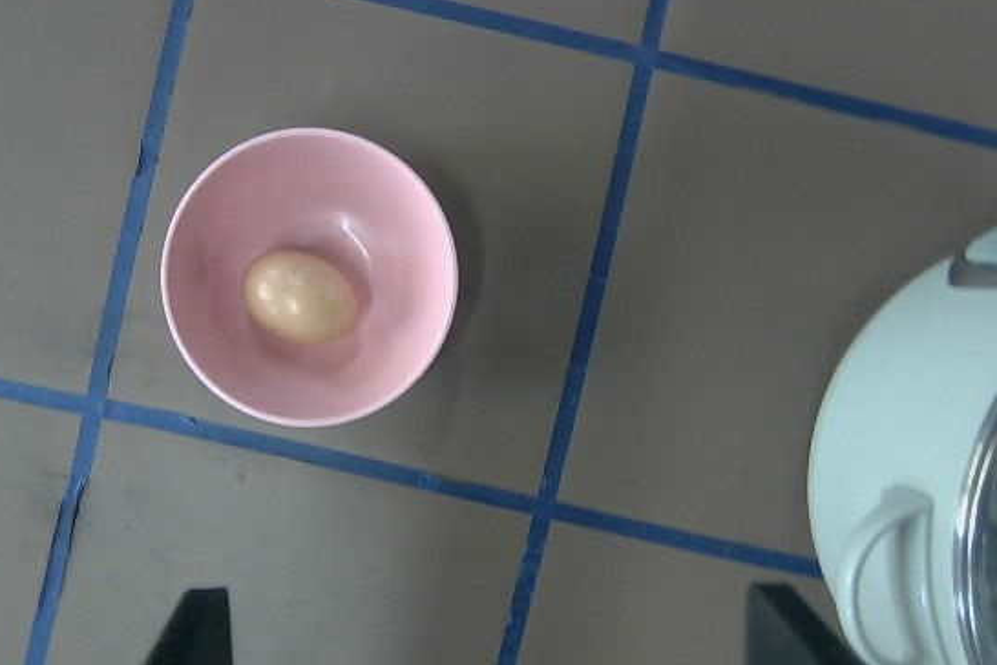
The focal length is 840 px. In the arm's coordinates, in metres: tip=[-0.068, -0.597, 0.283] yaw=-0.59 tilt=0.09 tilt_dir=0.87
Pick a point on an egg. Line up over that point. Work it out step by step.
Egg: at (300, 298)
Where the gripper would land: (437, 405)
Gap right in the picture ≈ -0.067 m
Gap up in the picture ≈ 0.057 m
Picture right, in the arm's axes = (cos(yaw), sin(yaw)) = (cos(-0.59), sin(-0.59)) = (0.831, -0.556)
Picture up, in the arm's axes = (-sin(yaw), cos(yaw)) = (0.556, 0.831)
Move = gap right · picture right + gap up · picture up = -0.067 · (0.831, -0.556) + 0.057 · (0.556, 0.831) = (-0.024, 0.085) m
New position = tip + move = (-0.068, -0.597) + (-0.024, 0.085) = (-0.092, -0.512) m
Distance to move = √((-0.024)² + 0.085²) = 0.088 m
Lined up before the move (within 0.02 m)? 0.088 ≥ 0.02, so no
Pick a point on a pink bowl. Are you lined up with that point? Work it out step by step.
Pink bowl: at (325, 194)
Where the gripper would land: (437, 405)
Gap right in the picture ≈ -0.056 m
Gap up in the picture ≈ 0.108 m
Picture right, in the arm's axes = (cos(yaw), sin(yaw)) = (cos(-0.59), sin(-0.59)) = (0.831, -0.556)
Picture up, in the arm's axes = (-sin(yaw), cos(yaw)) = (0.556, 0.831)
Move = gap right · picture right + gap up · picture up = -0.056 · (0.831, -0.556) + 0.108 · (0.556, 0.831) = (0.014, 0.121) m
New position = tip + move = (-0.068, -0.597) + (0.014, 0.121) = (-0.054, -0.476) m
Distance to move = √(0.014² + 0.121²) = 0.122 m
Lined up (within 0.02 m)? 0.122 ≥ 0.02, so no
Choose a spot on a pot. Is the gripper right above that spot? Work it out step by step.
Pot: at (901, 492)
Where the gripper would land: (437, 405)
Gap right in the picture ≈ 0.181 m
Gap up in the picture ≈ -0.023 m
Picture right, in the arm's axes = (cos(yaw), sin(yaw)) = (cos(-0.59), sin(-0.59)) = (0.831, -0.556)
Picture up, in the arm's axes = (-sin(yaw), cos(yaw)) = (0.556, 0.831)
Move = gap right · picture right + gap up · picture up = 0.181 · (0.831, -0.556) + (-0.023) · (0.556, 0.831) = (0.138, -0.120) m
New position = tip + move = (-0.068, -0.597) + (0.138, -0.120) = (0.070, -0.717) m
Distance to move = √(0.138² + (-0.120)²) = 0.183 m
Lined up (within 0.02 m)? 0.183 ≥ 0.02, so no
